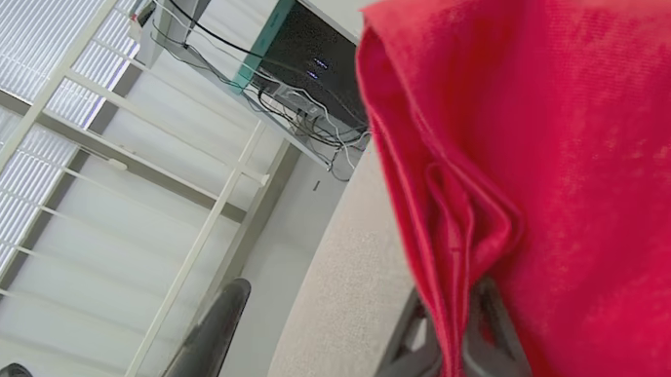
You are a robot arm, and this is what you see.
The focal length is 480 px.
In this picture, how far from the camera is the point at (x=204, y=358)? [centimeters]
~21.0 centimeters.
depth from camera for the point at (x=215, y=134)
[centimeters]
~251.9 centimeters.
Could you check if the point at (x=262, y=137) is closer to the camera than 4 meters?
Yes.
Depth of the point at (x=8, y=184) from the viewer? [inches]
~89.4 inches.
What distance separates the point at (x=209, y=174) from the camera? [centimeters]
~249.7 centimeters.
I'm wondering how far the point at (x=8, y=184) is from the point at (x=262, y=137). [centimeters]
~103.0 centimeters.
